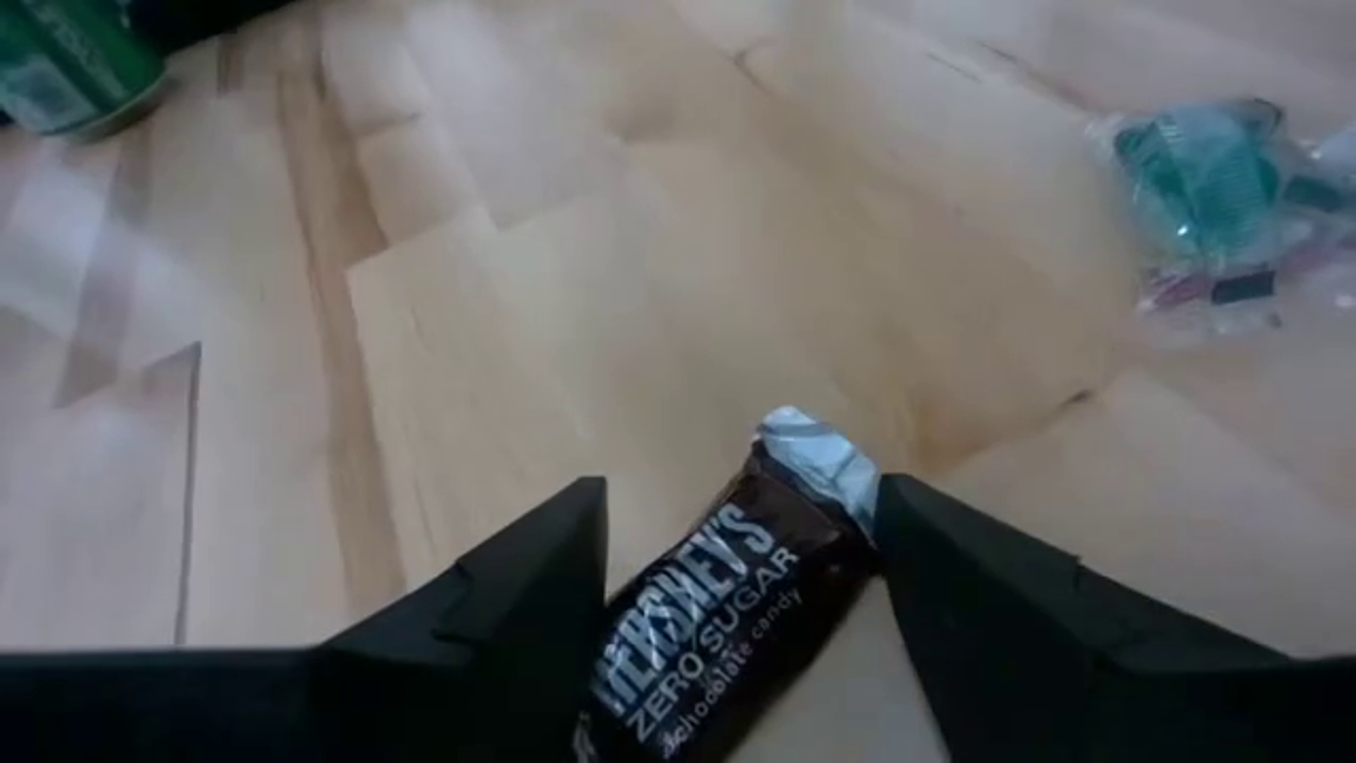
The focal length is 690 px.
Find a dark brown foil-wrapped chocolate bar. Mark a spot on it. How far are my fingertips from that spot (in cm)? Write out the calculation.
Where the fingertips would meet: at (747, 508), depth ≈ 11.0 cm
Dark brown foil-wrapped chocolate bar: at (723, 617), depth ≈ 8.4 cm
Forward = object depth - fingertip depth = 8.4 - 11.0 = -2.6 cm
Right of the fingertips ≈ -0.5 cm
Down from the fingertips ≈ 0.9 cm
Distance = √(forward² + right² + down²) = √((-2.6)² + (-0.5)² + 0.9²) = 2.8 cm
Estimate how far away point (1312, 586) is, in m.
0.078
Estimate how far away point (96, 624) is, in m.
0.121
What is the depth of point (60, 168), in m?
0.244
